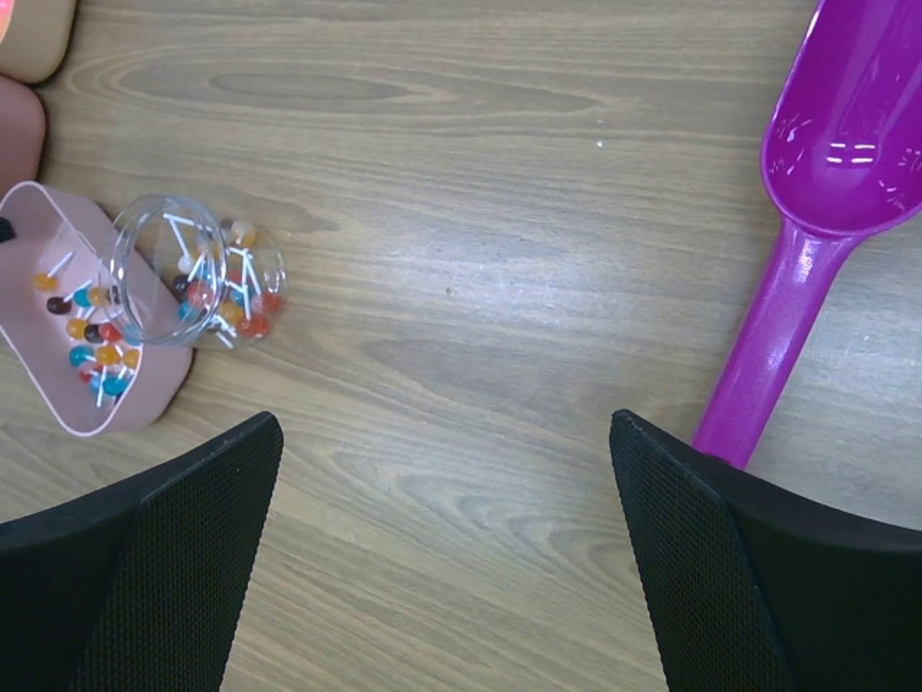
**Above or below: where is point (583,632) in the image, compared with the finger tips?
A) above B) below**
B

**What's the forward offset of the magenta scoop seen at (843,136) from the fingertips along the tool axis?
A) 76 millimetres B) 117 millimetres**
B

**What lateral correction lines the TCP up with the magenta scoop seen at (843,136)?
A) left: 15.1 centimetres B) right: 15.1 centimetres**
B

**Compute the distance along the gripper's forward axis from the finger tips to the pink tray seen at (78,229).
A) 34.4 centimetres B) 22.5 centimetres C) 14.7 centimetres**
B

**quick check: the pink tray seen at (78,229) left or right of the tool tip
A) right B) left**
B

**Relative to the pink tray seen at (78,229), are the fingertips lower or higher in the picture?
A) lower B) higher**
A

